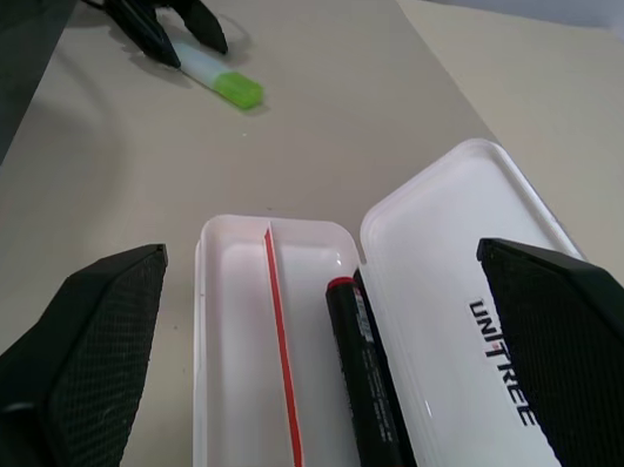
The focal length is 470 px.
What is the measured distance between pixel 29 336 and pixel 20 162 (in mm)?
272

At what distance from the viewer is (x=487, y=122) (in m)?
0.474

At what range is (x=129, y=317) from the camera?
0.077m

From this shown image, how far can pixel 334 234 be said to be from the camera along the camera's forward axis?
0.285m

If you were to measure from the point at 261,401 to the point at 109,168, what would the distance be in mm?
180

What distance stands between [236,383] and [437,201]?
14.4cm

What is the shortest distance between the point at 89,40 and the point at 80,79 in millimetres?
62

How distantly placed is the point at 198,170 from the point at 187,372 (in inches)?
5.78

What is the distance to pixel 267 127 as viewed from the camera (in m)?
0.367

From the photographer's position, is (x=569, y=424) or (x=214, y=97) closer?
(x=569, y=424)

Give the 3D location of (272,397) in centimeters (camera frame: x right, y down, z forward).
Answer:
(-1.9, 7.7, 22.1)

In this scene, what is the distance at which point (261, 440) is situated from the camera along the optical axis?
206 mm

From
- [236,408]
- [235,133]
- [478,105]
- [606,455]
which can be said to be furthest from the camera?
[478,105]

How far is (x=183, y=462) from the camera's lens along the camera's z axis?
7.51 inches

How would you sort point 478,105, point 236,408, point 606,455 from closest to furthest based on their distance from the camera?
point 606,455 → point 236,408 → point 478,105

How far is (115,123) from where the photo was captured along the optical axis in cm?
32.6

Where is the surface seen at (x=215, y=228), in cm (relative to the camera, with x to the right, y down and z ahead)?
(-5.7, -0.3, 27.0)

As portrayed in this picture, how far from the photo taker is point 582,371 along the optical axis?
0.071m

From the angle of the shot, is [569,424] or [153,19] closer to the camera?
[569,424]

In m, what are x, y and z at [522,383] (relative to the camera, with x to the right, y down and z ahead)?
(0.039, 0.028, 0.089)

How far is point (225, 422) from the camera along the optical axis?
0.677ft

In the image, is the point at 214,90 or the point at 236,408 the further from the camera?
the point at 214,90
